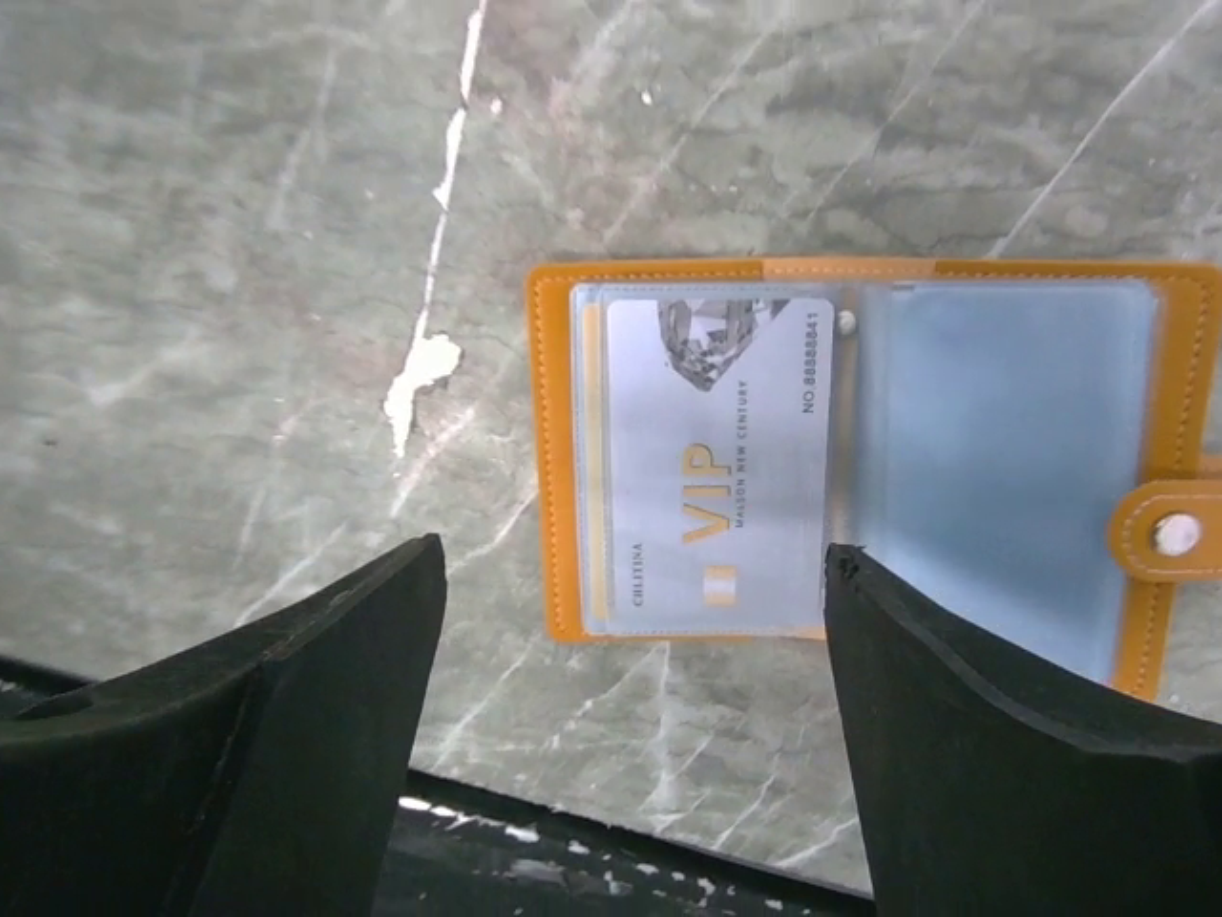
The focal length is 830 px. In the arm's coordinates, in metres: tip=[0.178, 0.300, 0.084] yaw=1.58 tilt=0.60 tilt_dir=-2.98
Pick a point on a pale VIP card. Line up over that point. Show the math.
Pale VIP card: pixel (715, 383)
Where the gripper would land: (665, 460)
Offset right in the picture ≈ 0.012 m
Offset up in the picture ≈ 0.020 m
Picture right, in the arm's axes = (cos(yaw), sin(yaw)) = (cos(1.58), sin(1.58)) = (-0.009, 1.000)
Picture up, in the arm's axes = (-sin(yaw), cos(yaw)) = (-1.000, -0.009)
Move = offset right × picture right + offset up × picture up = 0.012 × (-0.009, 1.000) + 0.020 × (-1.000, -0.009) = (-0.020, 0.012) m
Goal = tip + move = (0.178, 0.300) + (-0.020, 0.012) = (0.158, 0.312) m
Length of the move = √((-0.020)² + 0.012²) = 0.023 m
Lined up before the move (within 0.02 m)? 0.023 ≥ 0.02, so no
